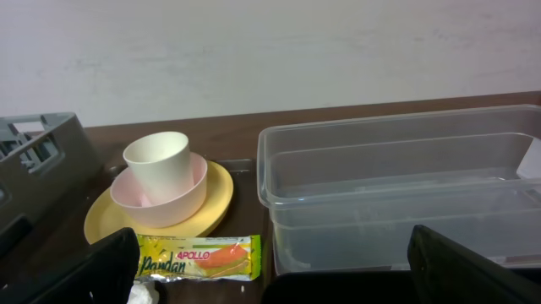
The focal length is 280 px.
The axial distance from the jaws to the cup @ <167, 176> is 19.7 cm.
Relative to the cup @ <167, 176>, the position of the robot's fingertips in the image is lower.
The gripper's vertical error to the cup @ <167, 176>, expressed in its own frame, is 8.4 cm down.
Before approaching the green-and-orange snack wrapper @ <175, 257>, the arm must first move 9.2 cm left and 13.7 cm down.
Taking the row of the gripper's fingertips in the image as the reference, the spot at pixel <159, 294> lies below it.
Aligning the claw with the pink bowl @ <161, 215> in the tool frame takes 12.4 cm left and 12.7 cm down.
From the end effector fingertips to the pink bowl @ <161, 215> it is 25.4 cm.
